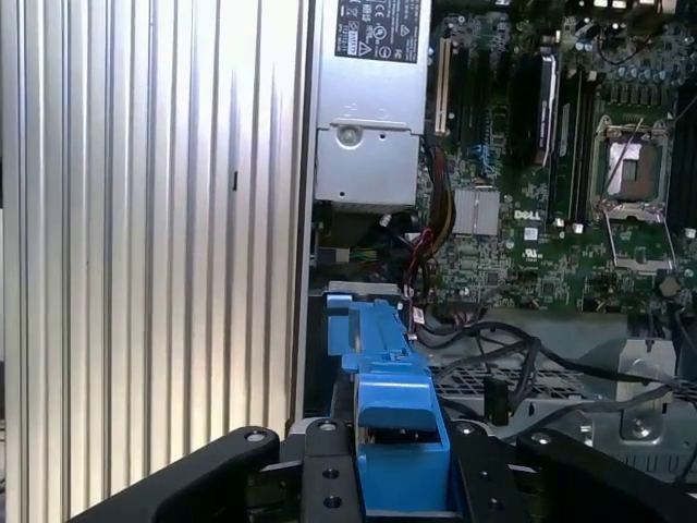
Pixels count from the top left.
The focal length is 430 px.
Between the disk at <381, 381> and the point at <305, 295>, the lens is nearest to the disk at <381, 381>.
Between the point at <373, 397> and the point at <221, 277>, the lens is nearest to the point at <373, 397>.
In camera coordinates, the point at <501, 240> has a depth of 16.8in.
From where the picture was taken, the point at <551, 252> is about 16.9in away.
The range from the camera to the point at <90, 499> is 17.8in.
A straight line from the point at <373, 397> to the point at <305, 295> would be 6.4in long.
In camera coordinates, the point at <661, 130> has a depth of 16.6in.
